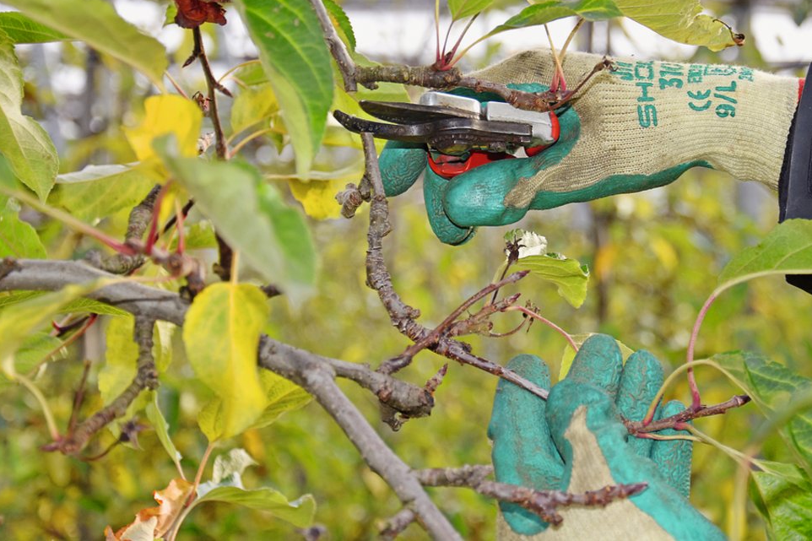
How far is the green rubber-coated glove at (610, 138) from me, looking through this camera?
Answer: 75.3 centimetres
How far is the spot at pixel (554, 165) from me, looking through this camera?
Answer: 74.9 centimetres
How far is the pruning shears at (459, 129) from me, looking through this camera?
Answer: 63.8 centimetres
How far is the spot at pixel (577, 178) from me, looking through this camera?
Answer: 76.7 centimetres
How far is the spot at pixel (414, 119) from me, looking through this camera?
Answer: 63.7 centimetres
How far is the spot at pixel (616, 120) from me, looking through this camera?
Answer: 75.4 centimetres
